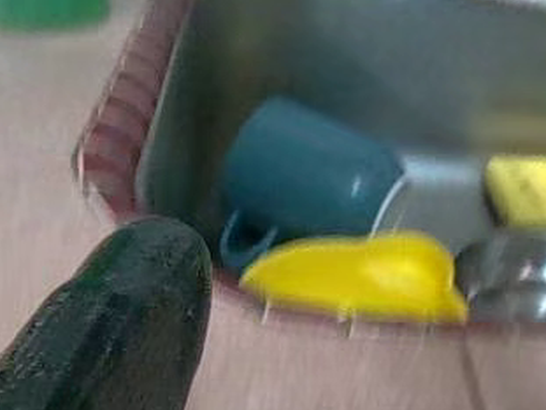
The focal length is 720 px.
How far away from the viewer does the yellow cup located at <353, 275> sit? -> Roughly 0.347 m.
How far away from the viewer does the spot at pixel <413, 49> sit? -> Roughly 0.465 m.
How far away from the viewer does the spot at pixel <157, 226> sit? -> Roughly 0.100 m.
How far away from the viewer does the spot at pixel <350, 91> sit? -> Roughly 0.481 m.
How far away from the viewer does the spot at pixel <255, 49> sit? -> Roughly 0.436 m.
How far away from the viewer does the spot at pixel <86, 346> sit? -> Roughly 0.071 m.
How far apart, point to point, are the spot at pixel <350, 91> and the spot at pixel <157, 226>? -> Roughly 0.395 m.
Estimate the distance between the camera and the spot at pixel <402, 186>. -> Roughly 0.410 m.
